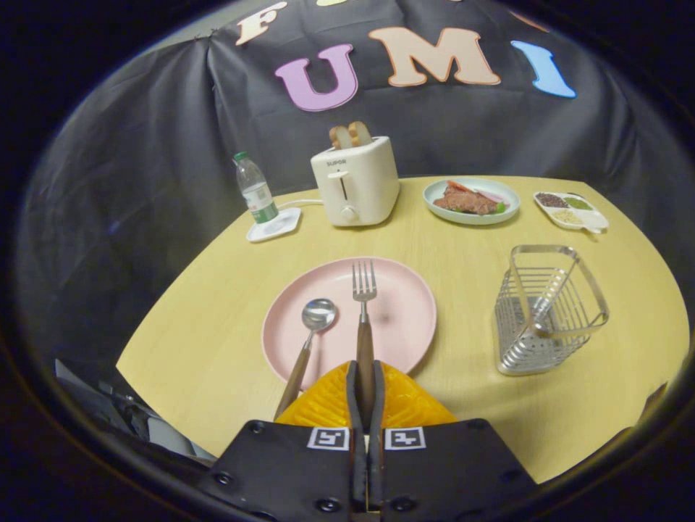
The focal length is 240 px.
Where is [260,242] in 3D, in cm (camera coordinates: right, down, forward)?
(-20.4, -5.0, 52.6)

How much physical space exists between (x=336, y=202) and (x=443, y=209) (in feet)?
0.64

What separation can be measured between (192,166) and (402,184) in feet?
2.63

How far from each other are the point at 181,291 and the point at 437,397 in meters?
0.56

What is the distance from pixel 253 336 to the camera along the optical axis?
29.7 centimetres

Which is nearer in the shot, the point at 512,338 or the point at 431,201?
the point at 512,338

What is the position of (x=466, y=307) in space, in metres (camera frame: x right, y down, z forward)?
(0.140, 0.063, 0.251)

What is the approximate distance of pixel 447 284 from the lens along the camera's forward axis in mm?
288

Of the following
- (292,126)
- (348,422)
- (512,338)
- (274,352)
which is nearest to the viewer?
(348,422)

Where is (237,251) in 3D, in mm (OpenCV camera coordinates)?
(-267, -29, 529)

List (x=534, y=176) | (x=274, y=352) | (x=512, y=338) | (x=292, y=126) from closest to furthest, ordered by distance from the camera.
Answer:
(x=512, y=338)
(x=274, y=352)
(x=534, y=176)
(x=292, y=126)

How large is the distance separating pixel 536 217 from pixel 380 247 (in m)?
0.33

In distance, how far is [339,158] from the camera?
0.36 m

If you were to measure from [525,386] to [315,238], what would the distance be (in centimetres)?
44.3

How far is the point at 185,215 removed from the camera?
784mm

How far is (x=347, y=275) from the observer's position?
0.34m

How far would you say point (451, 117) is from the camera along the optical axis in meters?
0.54

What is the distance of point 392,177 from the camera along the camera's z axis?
469 mm

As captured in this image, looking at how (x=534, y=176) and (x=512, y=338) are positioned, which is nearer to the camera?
(x=512, y=338)

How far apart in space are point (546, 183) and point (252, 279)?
0.80 meters

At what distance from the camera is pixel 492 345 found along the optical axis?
0.658ft

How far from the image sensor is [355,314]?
0.28 meters
